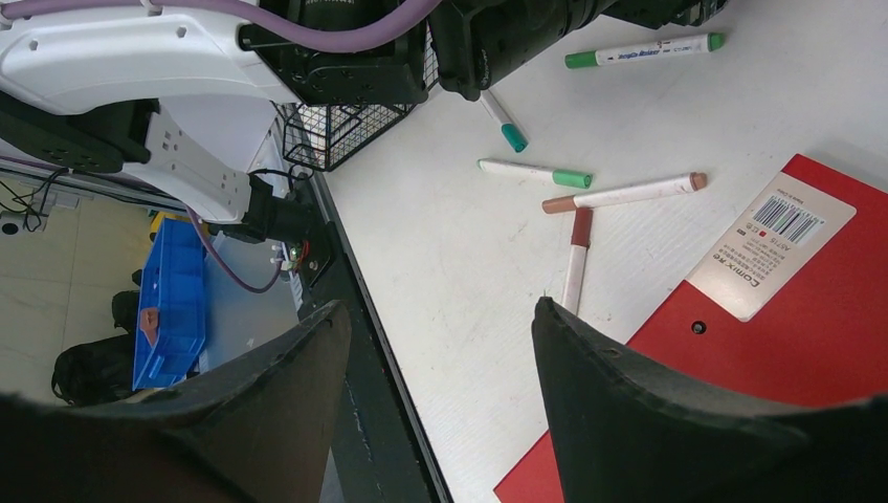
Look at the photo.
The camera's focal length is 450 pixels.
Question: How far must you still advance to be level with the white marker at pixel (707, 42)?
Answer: Looks like 22.9 centimetres.

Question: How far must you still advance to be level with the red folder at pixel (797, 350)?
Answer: Looks like 3.2 centimetres.

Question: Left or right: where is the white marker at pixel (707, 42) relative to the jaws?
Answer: The answer is right.

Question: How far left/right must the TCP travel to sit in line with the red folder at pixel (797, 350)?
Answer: Should be 18.9 centimetres right.

